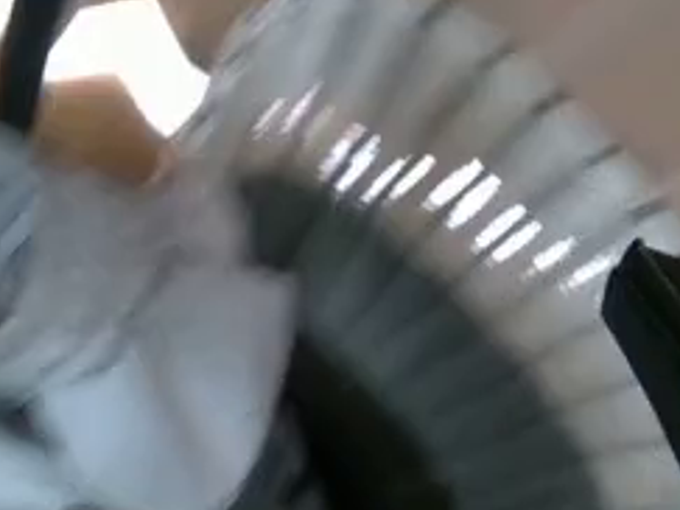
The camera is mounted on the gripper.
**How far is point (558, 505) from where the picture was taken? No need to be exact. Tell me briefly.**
About 0.58 m from the camera.

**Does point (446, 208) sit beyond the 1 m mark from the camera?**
No

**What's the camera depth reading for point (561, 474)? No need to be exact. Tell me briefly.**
Estimated at 0.57 m.

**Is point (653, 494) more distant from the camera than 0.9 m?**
No

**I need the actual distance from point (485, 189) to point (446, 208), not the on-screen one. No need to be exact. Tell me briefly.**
Around 0.03 m, point to point.

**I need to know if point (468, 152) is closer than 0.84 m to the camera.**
Yes

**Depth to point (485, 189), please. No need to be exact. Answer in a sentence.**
The depth is 0.52 m.

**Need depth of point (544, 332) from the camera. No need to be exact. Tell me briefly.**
Maybe 0.54 m.

